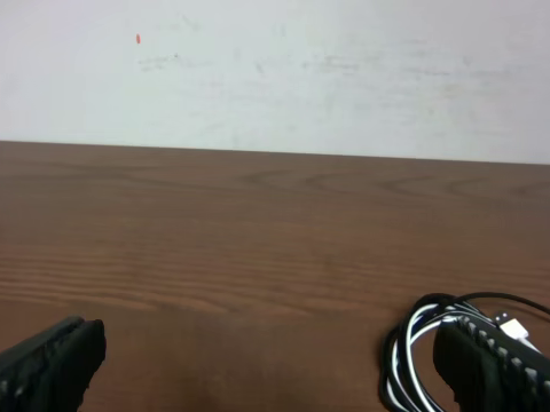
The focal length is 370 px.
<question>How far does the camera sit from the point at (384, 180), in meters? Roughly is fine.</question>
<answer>0.55 meters</answer>
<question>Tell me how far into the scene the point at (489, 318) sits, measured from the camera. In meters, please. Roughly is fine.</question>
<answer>0.32 meters</answer>
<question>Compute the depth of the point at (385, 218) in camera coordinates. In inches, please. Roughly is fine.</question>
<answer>18 inches</answer>
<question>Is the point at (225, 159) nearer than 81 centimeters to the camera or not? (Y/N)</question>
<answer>Y</answer>
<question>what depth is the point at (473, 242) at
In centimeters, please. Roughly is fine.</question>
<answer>42 centimeters</answer>
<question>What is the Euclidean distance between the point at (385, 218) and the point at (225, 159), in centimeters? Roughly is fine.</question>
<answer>26 centimeters</answer>
